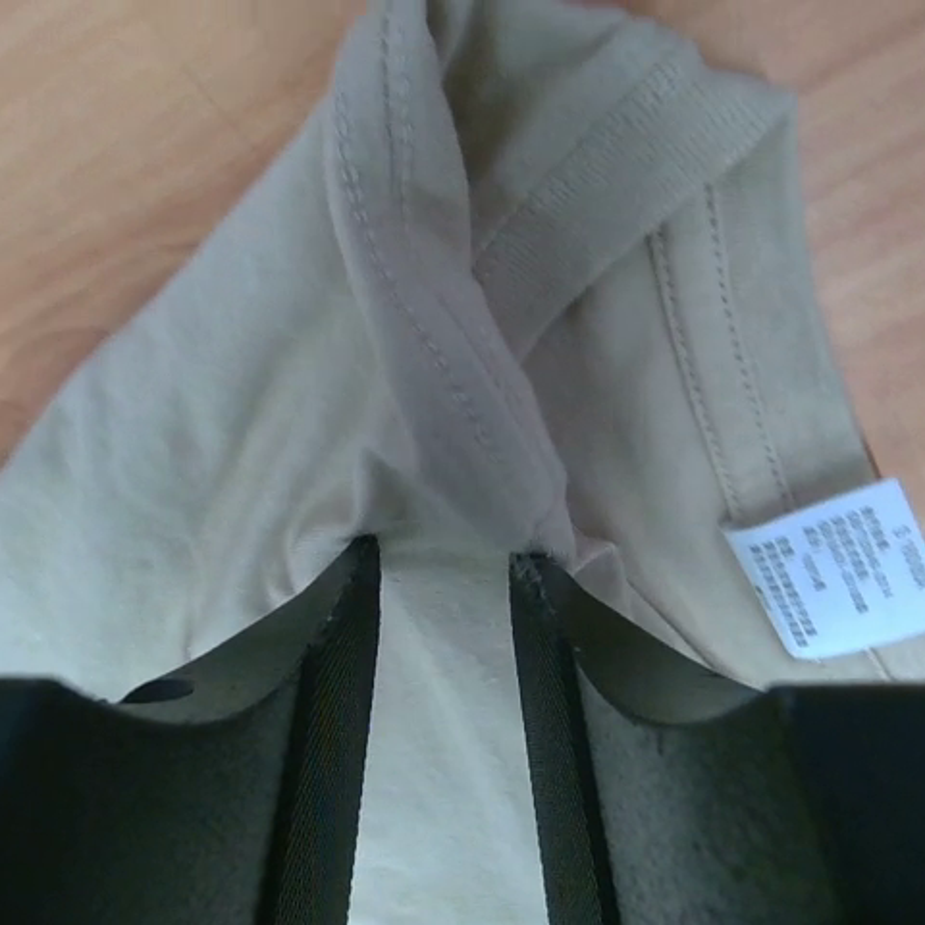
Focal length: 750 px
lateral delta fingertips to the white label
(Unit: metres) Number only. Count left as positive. -0.070
